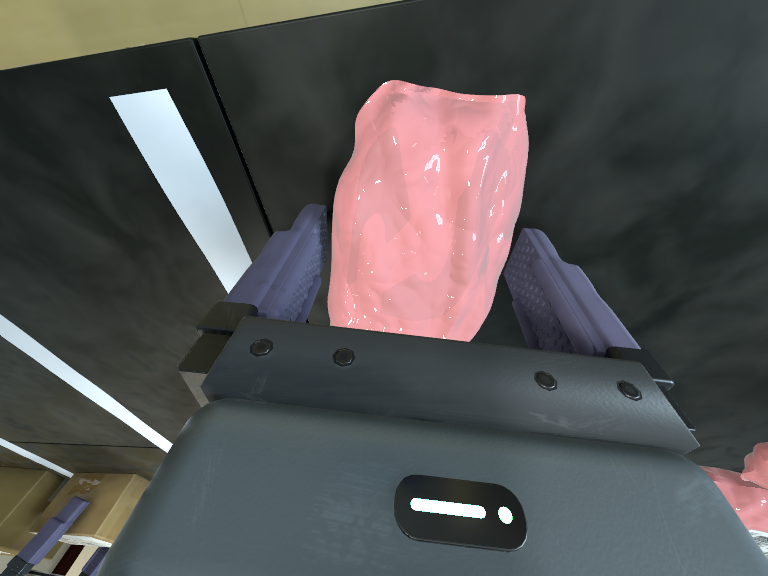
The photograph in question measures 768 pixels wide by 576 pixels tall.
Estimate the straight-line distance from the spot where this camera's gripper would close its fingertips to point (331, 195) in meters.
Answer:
0.052

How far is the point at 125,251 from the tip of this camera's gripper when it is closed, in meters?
0.189

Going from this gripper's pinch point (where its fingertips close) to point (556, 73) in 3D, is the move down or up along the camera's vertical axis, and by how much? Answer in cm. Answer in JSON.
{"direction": "up", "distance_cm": 6.0}

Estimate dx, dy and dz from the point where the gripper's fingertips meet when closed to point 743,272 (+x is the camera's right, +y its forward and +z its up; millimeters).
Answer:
(180, 11, -16)

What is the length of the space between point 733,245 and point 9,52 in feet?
4.669

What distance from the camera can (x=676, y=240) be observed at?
15.3cm

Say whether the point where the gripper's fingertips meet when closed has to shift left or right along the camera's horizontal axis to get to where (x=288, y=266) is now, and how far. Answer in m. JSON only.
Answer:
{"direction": "left", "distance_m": 0.052}

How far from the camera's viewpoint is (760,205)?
0.455 ft

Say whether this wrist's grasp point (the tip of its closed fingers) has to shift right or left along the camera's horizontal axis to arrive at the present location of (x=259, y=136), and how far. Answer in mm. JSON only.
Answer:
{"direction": "left", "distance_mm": 77}

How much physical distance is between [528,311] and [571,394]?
0.069 metres

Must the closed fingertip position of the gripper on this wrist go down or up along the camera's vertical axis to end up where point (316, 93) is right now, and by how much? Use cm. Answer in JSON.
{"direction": "up", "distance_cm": 5.9}

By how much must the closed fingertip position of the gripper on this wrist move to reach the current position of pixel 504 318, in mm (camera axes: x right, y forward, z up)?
(63, 48, -45)

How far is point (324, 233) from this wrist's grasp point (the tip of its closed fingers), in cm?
4.8

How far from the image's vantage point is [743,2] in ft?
0.323

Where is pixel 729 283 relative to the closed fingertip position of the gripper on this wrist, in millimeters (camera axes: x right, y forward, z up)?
(179, 16, -22)

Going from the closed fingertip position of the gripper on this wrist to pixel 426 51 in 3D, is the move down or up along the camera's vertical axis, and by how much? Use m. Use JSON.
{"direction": "up", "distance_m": 0.067}

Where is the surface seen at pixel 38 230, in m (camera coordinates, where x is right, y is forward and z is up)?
(-0.217, 0.183, 0.036)

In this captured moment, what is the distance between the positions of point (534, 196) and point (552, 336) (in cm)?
7.5

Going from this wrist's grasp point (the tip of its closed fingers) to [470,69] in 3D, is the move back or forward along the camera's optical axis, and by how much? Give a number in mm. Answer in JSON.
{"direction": "back", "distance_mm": 35}

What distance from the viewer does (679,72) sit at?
4.37 inches
